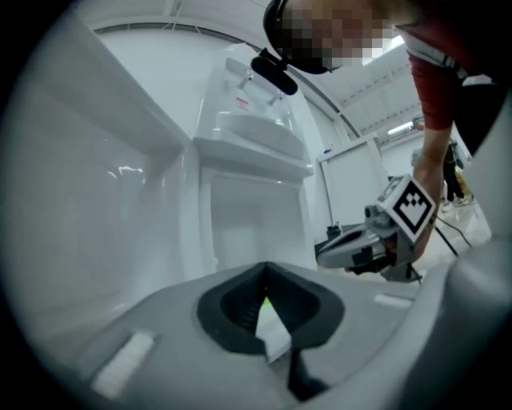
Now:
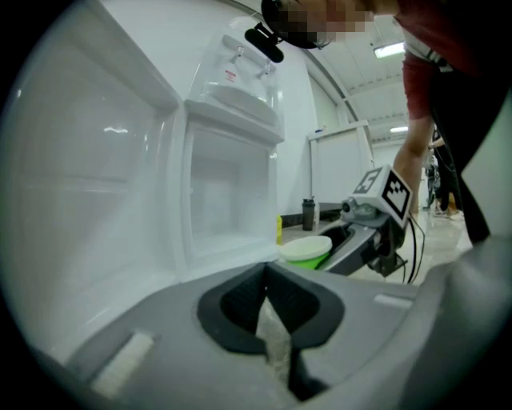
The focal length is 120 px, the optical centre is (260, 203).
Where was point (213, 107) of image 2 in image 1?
[233, 146]
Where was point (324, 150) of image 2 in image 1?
[336, 171]
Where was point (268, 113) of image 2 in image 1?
[294, 144]
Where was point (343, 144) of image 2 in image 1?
[355, 161]
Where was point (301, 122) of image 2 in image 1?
[308, 144]
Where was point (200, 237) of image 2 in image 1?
hidden
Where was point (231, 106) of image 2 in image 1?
[255, 142]
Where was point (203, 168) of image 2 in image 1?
[221, 216]
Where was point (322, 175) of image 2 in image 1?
[339, 197]
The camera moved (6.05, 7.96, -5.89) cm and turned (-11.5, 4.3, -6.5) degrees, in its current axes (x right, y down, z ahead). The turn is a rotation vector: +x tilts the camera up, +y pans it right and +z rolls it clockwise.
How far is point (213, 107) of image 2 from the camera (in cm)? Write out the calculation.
Match in image 1: (233, 146)
Lens distortion: too large to triangulate
Depth ≈ 21.1 cm
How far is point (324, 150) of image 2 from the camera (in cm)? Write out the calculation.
Match in image 1: (336, 171)
Lens distortion: too large to triangulate
Depth ≈ 96.6 cm
